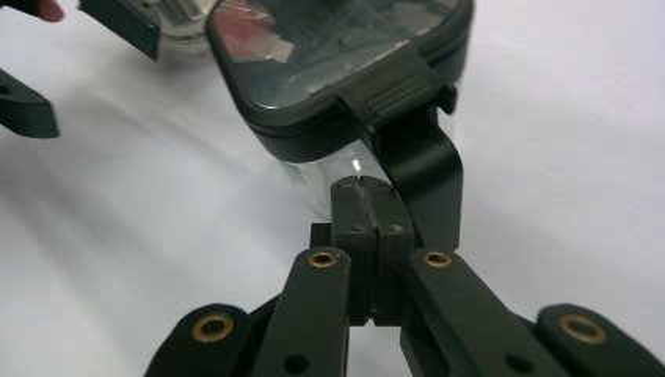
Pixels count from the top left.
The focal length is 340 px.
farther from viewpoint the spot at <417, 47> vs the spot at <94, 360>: spot at <94, 360>
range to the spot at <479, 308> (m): 0.06
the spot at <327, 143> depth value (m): 0.10
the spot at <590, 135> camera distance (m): 0.16
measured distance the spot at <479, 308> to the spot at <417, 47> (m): 0.07
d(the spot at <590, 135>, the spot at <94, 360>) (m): 0.26
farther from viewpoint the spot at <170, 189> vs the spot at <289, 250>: spot at <170, 189>
